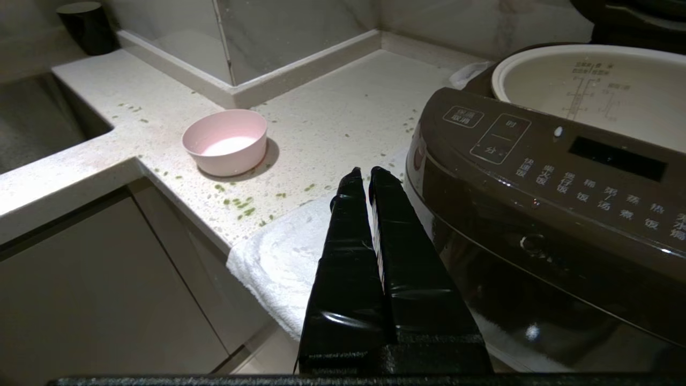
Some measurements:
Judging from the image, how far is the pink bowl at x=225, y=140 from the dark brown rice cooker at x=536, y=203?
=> 0.483 m.
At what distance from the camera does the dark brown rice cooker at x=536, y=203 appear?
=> 0.177 m.
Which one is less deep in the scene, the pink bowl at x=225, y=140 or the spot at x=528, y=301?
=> The spot at x=528, y=301.
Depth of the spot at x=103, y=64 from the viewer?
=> 0.797 m.
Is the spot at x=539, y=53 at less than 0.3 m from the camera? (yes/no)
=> No.
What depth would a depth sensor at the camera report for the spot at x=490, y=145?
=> 0.208 m.
